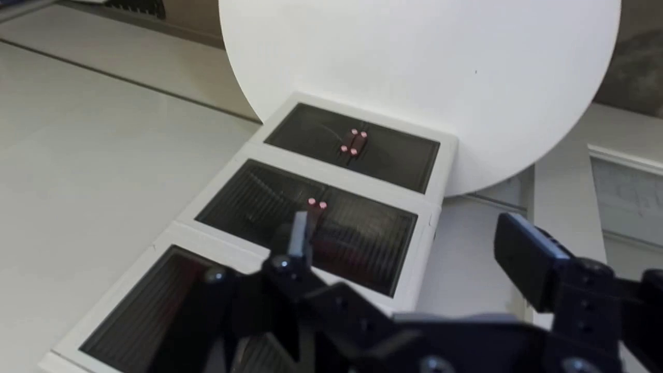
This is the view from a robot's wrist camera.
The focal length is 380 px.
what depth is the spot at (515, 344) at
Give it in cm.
Roughly 8.9 centimeters.
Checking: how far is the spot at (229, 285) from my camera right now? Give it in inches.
Roughly 4.2 inches.
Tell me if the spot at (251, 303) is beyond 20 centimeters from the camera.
No.
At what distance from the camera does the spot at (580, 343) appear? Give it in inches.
Roughly 3.1 inches.
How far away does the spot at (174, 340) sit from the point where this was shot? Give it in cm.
Roughly 8.8 centimeters.
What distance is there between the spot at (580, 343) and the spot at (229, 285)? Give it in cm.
Roughly 8.6 centimeters.
